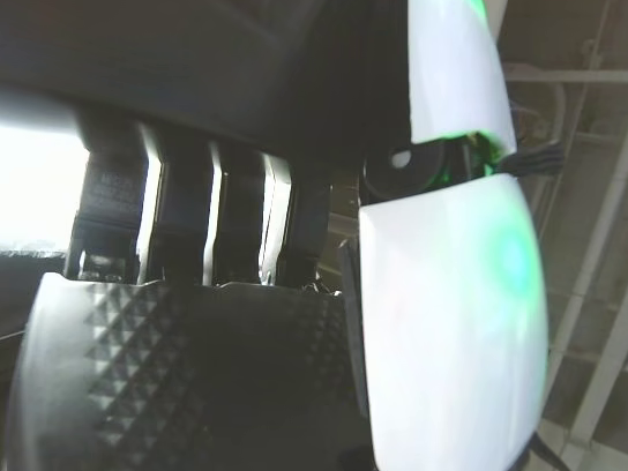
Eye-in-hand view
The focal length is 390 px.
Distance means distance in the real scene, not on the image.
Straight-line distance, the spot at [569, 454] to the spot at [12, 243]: 2.93 metres.
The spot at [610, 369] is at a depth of 2.06 metres.
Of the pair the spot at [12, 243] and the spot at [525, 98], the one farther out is the spot at [525, 98].
